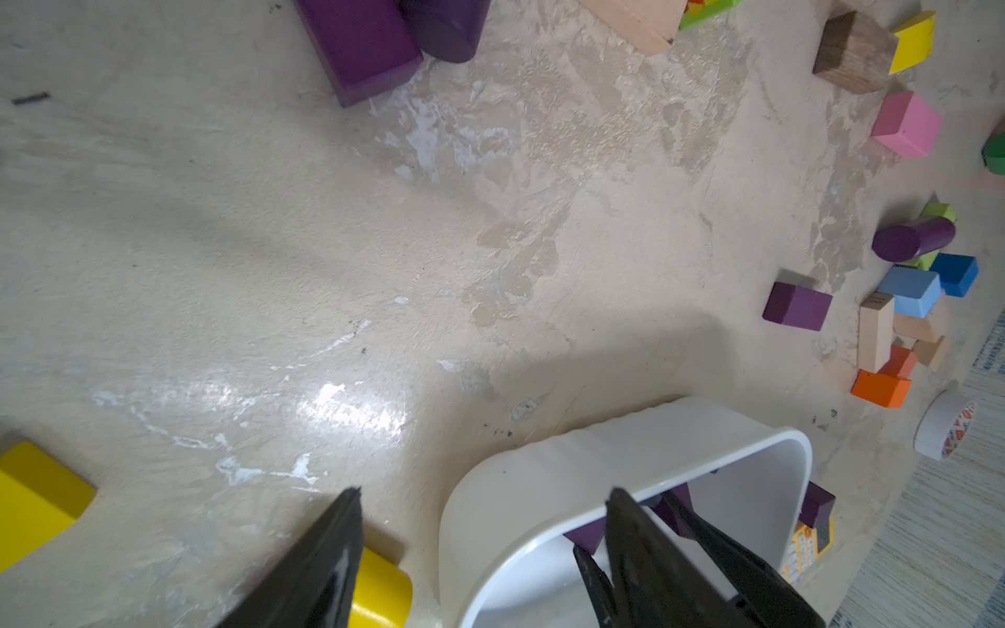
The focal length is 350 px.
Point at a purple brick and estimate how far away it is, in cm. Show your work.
Position in the image: (797, 306)
Opposite edges: (792, 325), (802, 287)
Size in the image = √((802 − 792)² + (325 − 287)²) = 39 px
True size ≈ 2.8 cm
Depth = focal length × true size / size in the image = 350 × 2.8 / 39 = 25.1 cm
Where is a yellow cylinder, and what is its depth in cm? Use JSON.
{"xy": [382, 598], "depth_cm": 17.0}
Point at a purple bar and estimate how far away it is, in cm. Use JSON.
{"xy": [895, 249], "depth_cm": 30.4}
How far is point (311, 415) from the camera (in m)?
0.160
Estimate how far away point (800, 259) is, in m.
0.280
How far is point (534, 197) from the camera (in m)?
0.176
